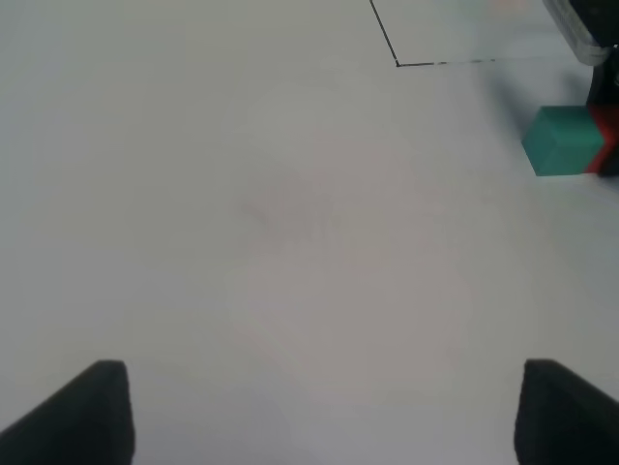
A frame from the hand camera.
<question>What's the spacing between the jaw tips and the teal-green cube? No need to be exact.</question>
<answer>39 cm</answer>
